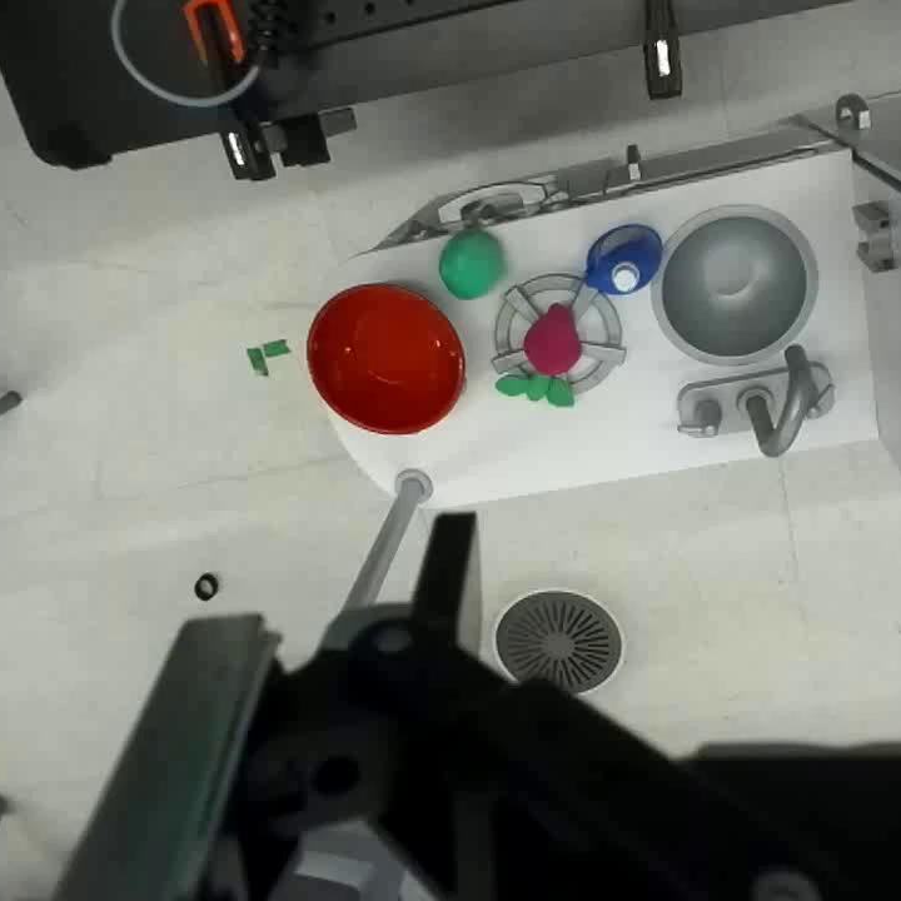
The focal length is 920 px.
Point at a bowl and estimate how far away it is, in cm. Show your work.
Pixel: (387, 361)
Endpoints: (307, 359), (464, 359)
Size in the image = 464 − 307 = 157 px
Physical size ≈ 15.7 cm
Distance = focal length × physical size / size in the image = 920 × 15.7 / 157 = 92.0 cm
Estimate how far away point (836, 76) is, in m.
1.221
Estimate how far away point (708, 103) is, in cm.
125.7
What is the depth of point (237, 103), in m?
0.599
